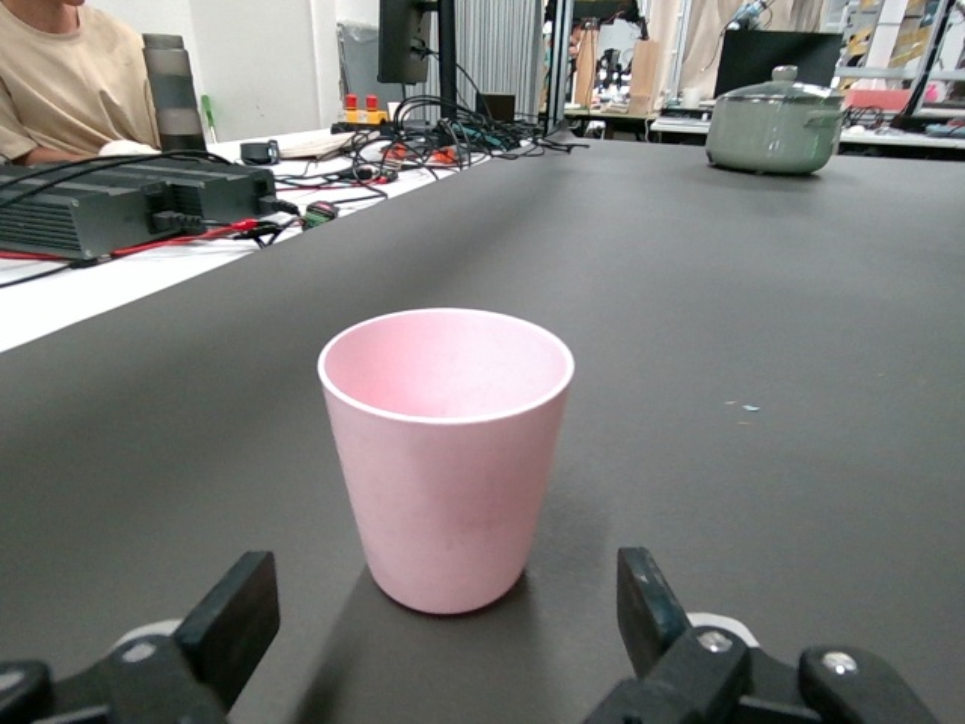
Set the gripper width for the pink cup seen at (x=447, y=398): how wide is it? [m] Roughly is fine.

Approx. 0.06 m.

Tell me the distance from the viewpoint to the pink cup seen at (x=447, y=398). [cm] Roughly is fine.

Approx. 21 cm.

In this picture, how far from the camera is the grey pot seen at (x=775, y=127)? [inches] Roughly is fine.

Approx. 44 in.

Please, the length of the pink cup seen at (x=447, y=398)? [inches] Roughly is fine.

Approx. 4 in.

